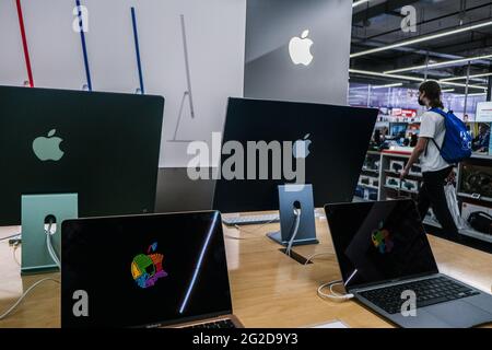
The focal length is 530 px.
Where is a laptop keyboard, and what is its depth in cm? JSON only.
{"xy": [421, 291], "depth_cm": 109.4}
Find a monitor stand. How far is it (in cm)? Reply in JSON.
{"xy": [37, 229], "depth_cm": 116.1}
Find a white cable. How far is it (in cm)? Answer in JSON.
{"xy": [294, 231], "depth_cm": 135.9}
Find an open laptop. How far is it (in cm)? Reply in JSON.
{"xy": [147, 272], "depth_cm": 98.1}
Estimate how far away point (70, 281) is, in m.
0.94
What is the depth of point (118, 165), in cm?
118.0
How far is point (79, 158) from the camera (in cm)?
114.5
